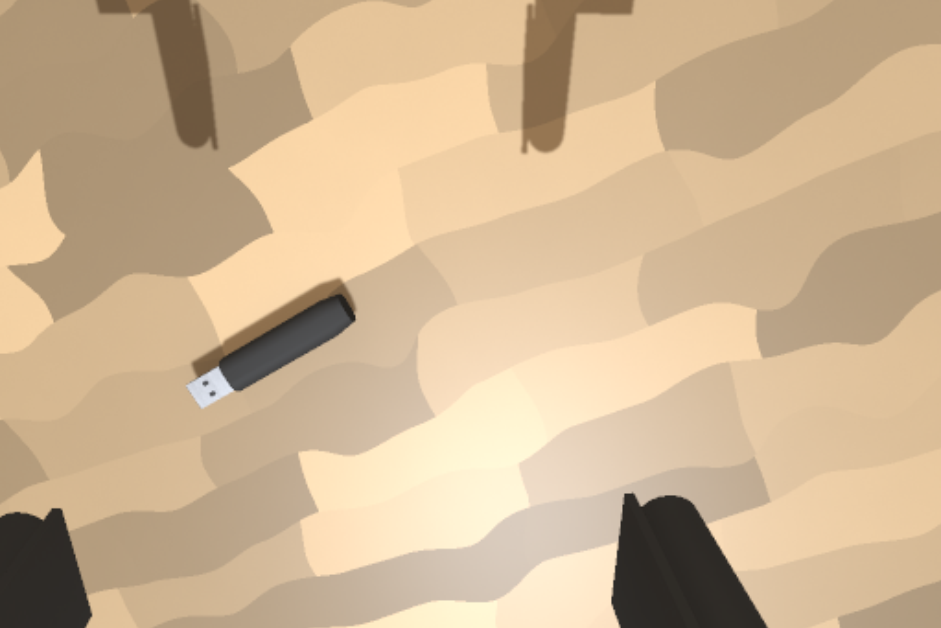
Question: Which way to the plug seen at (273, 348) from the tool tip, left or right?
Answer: left

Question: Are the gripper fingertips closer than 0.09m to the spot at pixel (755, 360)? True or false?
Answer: False

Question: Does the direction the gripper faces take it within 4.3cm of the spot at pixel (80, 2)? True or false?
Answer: False

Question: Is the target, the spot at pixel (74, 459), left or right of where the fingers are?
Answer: left

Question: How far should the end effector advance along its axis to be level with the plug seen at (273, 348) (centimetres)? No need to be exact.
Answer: 11

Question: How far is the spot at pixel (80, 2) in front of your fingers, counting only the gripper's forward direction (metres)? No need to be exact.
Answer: 0.14

